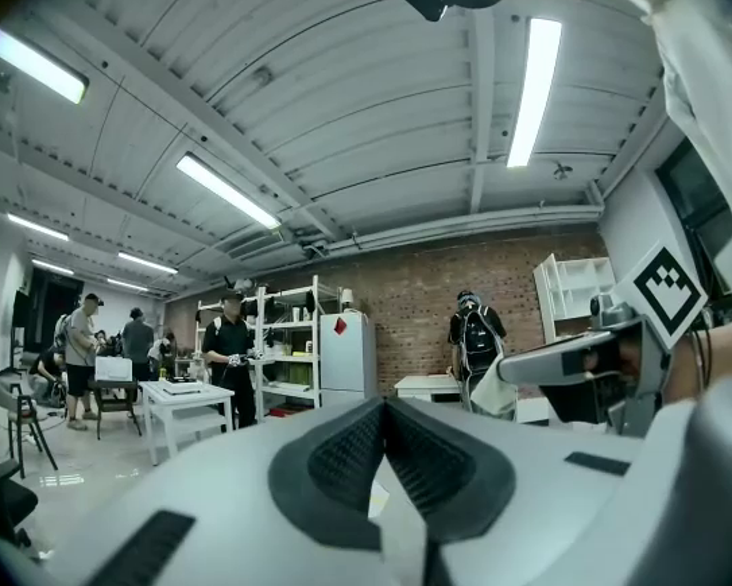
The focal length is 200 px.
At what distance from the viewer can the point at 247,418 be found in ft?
5.946

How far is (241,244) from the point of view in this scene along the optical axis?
2.946m

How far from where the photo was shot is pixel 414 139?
1.544 meters

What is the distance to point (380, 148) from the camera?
1.668 metres

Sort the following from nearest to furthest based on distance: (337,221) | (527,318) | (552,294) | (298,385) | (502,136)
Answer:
(502,136), (552,294), (527,318), (298,385), (337,221)

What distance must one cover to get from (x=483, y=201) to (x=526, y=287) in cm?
124.6

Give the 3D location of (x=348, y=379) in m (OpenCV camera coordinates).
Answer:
(-0.189, 0.904, 2.032)

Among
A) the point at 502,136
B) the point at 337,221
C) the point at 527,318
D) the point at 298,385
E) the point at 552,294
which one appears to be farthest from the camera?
the point at 337,221

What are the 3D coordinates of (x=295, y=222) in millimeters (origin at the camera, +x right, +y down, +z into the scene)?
(-1008, -1002, 2771)

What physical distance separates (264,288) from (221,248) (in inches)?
49.97

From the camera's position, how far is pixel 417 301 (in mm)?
2549

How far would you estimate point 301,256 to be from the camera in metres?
3.190

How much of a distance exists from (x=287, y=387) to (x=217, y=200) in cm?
250.9

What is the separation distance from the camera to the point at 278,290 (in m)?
3.467

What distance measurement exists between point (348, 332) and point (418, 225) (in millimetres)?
1490

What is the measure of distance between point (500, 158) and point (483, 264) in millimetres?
1263

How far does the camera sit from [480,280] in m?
2.299

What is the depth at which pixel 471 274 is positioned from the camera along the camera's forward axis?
2.359m

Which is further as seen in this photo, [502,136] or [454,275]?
[454,275]

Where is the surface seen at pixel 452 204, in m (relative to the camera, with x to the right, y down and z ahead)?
(1.130, -1.187, 2.432)

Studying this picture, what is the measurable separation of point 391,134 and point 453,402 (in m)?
2.749

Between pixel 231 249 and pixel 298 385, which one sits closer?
pixel 298 385
